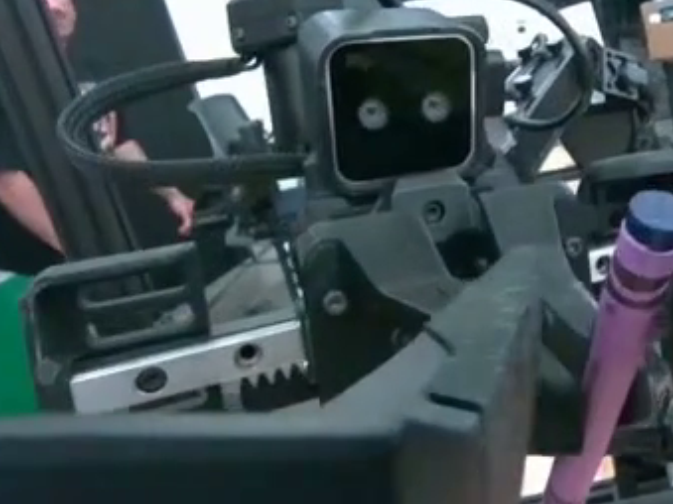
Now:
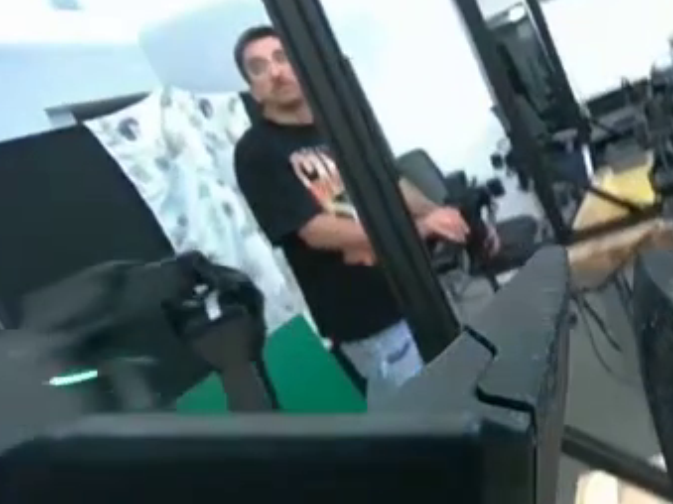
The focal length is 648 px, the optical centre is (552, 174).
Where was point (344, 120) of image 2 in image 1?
[13, 24]
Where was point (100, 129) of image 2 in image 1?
out of view
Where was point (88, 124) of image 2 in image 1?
out of view
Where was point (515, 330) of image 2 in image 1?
on the gripper
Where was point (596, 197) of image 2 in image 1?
hidden
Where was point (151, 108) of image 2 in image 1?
out of view
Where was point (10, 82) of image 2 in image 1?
out of view
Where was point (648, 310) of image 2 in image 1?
on the gripper
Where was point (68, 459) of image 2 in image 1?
on the gripper
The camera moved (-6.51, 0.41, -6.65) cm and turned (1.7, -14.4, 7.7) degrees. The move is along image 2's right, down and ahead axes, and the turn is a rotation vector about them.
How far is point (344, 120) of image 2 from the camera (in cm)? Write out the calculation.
Match in image 1: (13, 24)
Lens distortion: too large to triangulate
Estimated depth: about 55.8 cm
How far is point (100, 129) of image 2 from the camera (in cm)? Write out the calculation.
Match in image 1: out of view, so can't triangulate
Estimated depth: about 240.0 cm
